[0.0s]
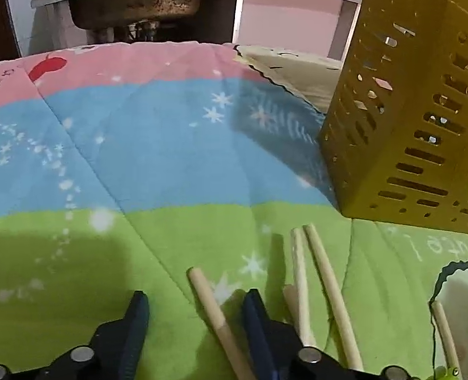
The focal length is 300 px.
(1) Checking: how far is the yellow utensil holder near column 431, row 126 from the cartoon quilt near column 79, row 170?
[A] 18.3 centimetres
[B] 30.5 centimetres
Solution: [A] 18.3 centimetres
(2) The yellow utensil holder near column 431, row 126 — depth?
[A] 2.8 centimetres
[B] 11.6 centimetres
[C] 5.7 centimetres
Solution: [B] 11.6 centimetres
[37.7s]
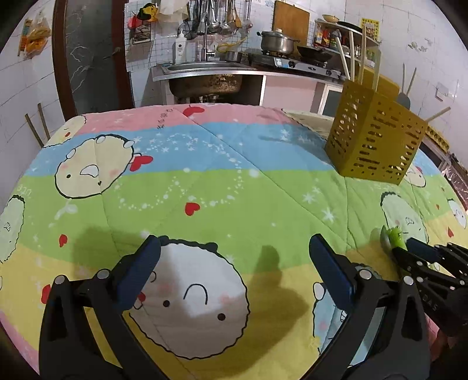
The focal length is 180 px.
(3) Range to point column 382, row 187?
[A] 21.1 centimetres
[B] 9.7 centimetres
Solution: [A] 21.1 centimetres
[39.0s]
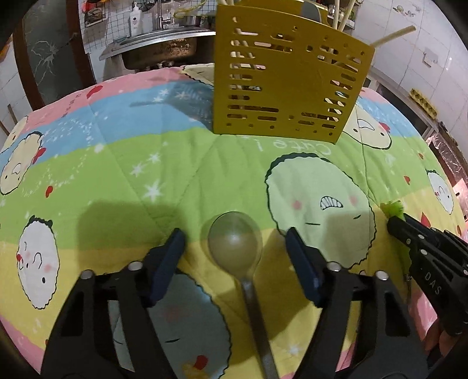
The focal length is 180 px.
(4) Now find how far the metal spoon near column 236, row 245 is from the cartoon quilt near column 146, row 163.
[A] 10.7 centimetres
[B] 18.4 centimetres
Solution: [A] 10.7 centimetres
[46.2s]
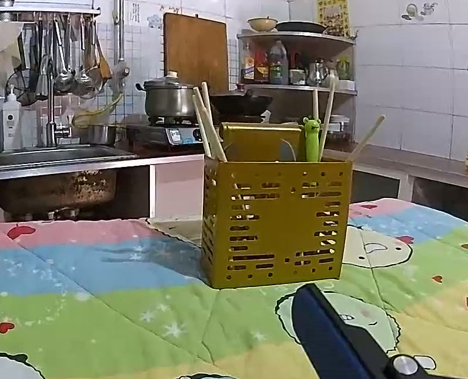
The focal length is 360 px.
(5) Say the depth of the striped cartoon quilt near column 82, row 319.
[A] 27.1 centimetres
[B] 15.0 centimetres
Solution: [A] 27.1 centimetres
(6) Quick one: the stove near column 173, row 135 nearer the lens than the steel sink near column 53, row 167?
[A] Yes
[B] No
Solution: [B] No
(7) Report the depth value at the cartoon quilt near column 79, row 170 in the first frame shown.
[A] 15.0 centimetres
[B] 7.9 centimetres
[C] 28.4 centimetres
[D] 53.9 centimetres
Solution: [A] 15.0 centimetres
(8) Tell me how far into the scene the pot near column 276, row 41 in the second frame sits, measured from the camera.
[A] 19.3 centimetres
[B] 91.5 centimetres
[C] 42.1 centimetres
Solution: [B] 91.5 centimetres
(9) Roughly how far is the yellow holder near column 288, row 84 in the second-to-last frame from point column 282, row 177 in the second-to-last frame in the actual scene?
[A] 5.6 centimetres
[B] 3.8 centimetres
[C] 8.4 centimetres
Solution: [C] 8.4 centimetres
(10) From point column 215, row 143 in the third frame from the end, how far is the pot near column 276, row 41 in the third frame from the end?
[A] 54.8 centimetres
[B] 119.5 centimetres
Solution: [B] 119.5 centimetres
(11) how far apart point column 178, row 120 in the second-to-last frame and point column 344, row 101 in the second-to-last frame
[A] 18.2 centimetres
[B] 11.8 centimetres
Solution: [A] 18.2 centimetres
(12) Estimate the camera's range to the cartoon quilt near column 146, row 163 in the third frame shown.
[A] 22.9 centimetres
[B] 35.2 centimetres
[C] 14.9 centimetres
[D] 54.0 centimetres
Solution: [C] 14.9 centimetres
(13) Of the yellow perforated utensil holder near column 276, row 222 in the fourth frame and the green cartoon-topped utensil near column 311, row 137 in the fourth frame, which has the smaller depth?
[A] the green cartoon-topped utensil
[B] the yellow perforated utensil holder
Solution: [B] the yellow perforated utensil holder
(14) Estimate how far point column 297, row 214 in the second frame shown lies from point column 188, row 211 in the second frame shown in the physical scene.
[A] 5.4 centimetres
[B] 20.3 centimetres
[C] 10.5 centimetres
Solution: [C] 10.5 centimetres
